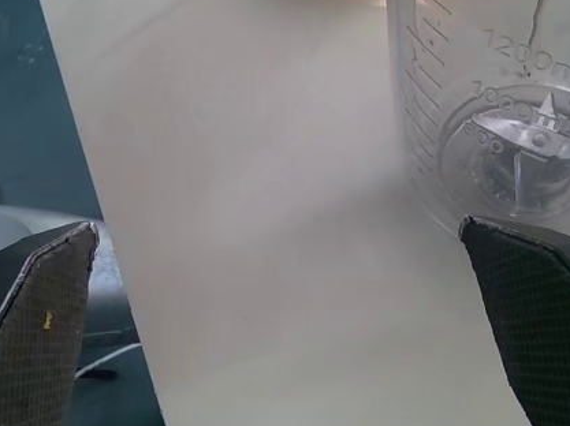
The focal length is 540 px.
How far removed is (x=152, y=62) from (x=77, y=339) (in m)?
0.254

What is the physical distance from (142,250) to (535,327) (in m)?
0.198

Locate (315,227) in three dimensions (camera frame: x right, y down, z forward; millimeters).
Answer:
(13, 6, 245)

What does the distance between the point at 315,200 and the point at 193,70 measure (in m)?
0.112

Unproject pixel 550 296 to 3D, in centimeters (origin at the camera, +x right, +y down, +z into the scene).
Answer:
(3.7, 1.2, 7.9)

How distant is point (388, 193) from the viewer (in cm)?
24.8

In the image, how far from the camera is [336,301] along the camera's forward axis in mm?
227

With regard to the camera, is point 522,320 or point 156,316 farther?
point 156,316

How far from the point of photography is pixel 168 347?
227 mm

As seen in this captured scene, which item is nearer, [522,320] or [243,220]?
[522,320]

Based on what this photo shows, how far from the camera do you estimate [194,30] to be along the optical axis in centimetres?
31.7

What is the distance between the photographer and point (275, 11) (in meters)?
0.315

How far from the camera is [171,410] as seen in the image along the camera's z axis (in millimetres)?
214

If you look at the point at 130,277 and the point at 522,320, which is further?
the point at 130,277

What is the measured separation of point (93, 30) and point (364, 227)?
0.218 meters

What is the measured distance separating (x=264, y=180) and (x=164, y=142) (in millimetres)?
61

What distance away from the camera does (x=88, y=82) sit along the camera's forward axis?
12.21 inches

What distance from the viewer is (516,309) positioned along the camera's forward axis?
0.088 meters

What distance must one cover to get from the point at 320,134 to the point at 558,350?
20.2cm

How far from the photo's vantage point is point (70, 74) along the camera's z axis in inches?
12.41

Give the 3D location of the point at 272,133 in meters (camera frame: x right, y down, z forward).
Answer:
(-0.007, -0.041, 0.274)
